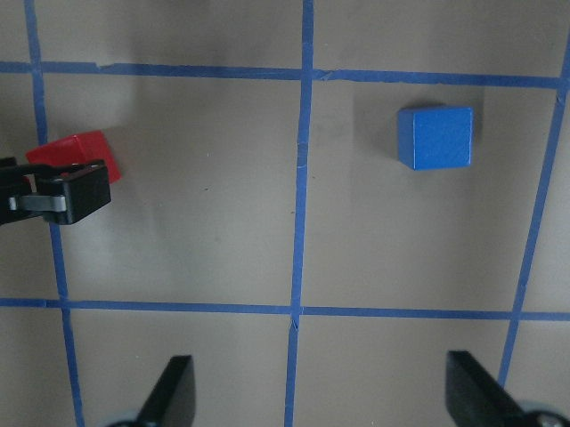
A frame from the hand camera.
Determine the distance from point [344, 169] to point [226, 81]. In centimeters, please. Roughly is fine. Just about 14 centimeters.
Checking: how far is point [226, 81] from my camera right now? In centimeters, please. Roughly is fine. Approximately 38 centimeters.
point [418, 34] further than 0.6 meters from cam No
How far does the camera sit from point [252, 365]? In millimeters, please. Approximately 460 millimeters.
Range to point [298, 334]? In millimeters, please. About 449 millimeters from the camera.
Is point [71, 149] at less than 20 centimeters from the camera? No
